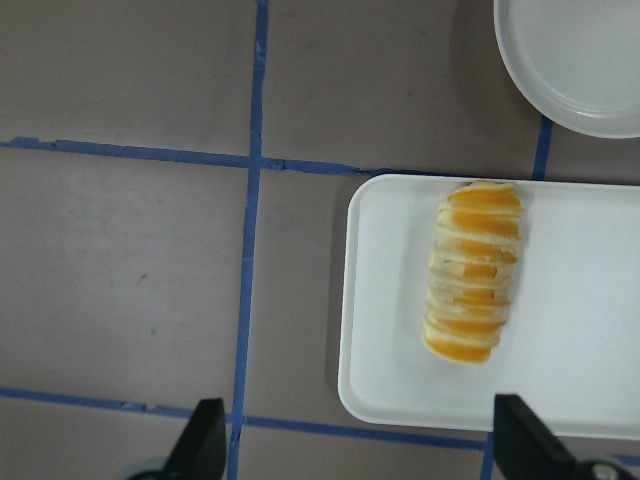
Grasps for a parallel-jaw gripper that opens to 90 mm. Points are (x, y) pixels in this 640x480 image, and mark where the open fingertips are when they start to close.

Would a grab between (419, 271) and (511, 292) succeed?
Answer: Yes

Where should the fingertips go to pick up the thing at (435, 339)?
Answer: [[414, 263], [519, 275]]

